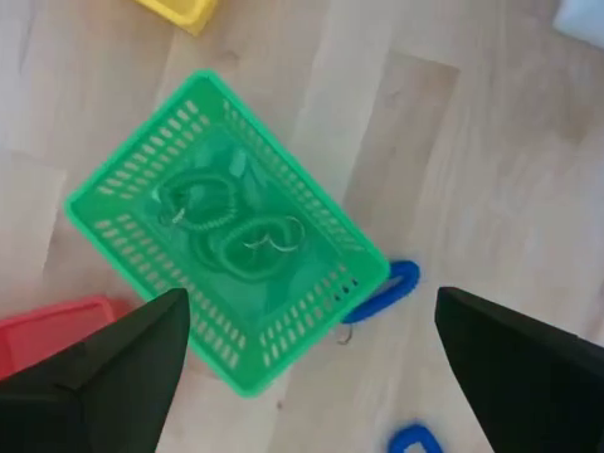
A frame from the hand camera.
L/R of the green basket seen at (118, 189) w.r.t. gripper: Left
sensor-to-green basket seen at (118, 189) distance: 9.8 inches
